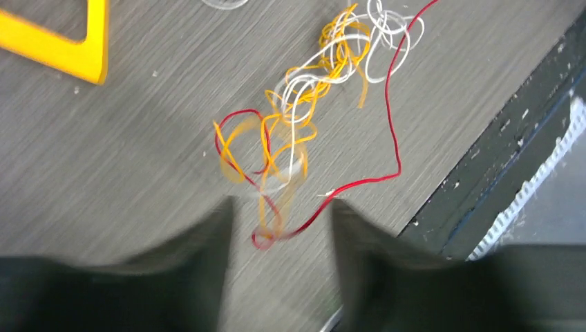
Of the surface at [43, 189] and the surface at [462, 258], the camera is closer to the surface at [43, 189].
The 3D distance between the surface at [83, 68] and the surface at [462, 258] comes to 43.1 centimeters.
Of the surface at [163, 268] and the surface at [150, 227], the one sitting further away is the surface at [150, 227].
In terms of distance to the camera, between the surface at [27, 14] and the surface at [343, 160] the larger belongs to the surface at [343, 160].
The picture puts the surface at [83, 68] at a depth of 20.4 centimeters.
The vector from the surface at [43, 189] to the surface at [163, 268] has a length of 22.6 centimeters.
